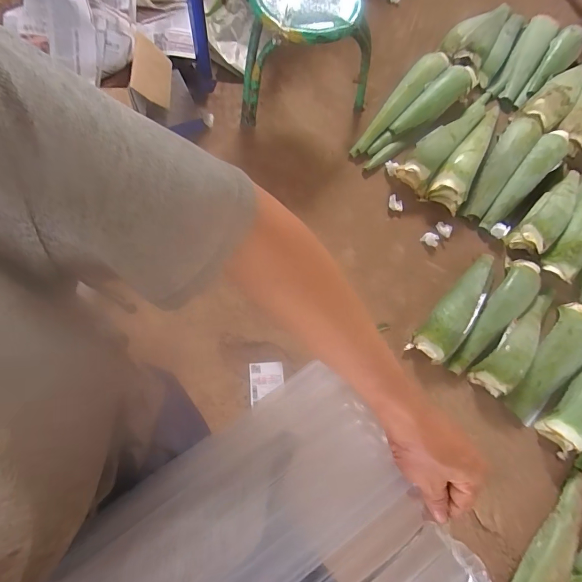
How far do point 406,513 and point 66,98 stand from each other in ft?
1.380

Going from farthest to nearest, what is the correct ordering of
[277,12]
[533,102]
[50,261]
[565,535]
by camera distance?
[533,102]
[277,12]
[565,535]
[50,261]

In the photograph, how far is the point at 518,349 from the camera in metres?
0.846

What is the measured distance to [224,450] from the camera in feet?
1.127

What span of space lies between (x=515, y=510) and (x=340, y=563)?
65.8cm

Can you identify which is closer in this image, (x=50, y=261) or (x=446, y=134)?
(x=50, y=261)

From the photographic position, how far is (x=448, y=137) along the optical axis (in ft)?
3.367

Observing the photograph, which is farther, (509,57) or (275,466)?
(509,57)

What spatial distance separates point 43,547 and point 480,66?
152.4 cm

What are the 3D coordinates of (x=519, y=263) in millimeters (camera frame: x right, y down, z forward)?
(604, -71, 960)

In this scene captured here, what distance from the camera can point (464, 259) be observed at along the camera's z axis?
97.8 cm

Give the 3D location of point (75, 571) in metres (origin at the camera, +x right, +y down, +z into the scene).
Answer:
(-0.172, 0.225, 0.291)

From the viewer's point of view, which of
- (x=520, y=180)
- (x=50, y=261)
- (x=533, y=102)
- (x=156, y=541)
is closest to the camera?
(x=50, y=261)

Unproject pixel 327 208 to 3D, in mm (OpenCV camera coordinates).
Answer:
(104, -232, 1029)

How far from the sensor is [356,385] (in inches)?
12.08

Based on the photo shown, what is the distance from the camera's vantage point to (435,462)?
304mm

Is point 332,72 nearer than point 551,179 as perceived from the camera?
No

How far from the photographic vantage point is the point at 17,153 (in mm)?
143

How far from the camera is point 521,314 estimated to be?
89.1 cm

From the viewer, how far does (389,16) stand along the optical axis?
1.338m

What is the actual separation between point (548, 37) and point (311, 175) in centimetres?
98.7

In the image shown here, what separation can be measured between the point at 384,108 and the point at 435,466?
106.1 centimetres

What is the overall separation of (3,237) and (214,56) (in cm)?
128.0
